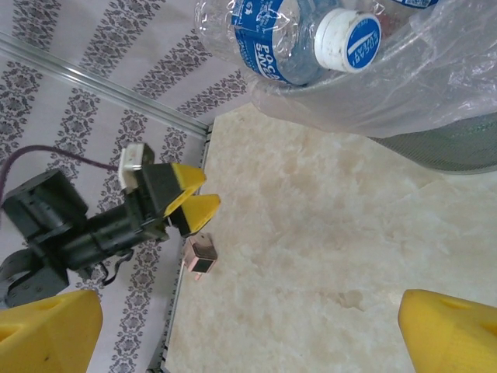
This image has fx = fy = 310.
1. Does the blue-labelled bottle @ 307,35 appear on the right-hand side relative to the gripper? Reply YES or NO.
YES
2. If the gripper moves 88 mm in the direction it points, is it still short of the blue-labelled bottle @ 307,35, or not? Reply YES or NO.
YES
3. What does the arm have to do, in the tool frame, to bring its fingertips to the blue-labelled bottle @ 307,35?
right: 33 mm, up: 76 mm, forward: 126 mm
